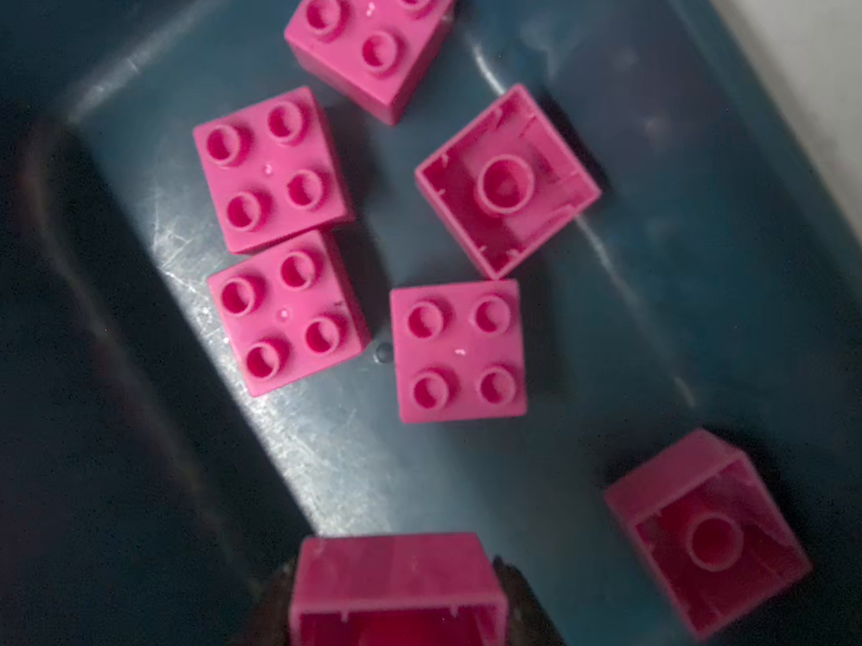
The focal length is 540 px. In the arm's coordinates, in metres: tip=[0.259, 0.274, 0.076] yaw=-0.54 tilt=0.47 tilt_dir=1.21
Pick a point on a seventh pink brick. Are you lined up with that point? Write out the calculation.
Seventh pink brick: pixel (395, 645)
Where the gripper would land: (391, 592)
Gap right in the picture ≈ 0.002 m
Gap up in the picture ≈ 0.001 m
Picture right, in the arm's axes = (cos(yaw), sin(yaw)) = (cos(-0.54), sin(-0.54)) = (0.858, -0.514)
Picture up, in the arm's axes = (-sin(yaw), cos(yaw)) = (0.514, 0.858)
Move = gap right × picture right + gap up × picture up = 0.002 × (0.858, -0.514) + 0.001 × (0.514, 0.858) = (0.002, 0.000) m
Goal = tip + move = (0.259, 0.274) + (0.002, 0.000) = (0.261, 0.274) m
Length of the move = √(0.002² + 0.000²) = 0.002 m
Lined up (within 0.02 m)? 0.002 < 0.02, so yes
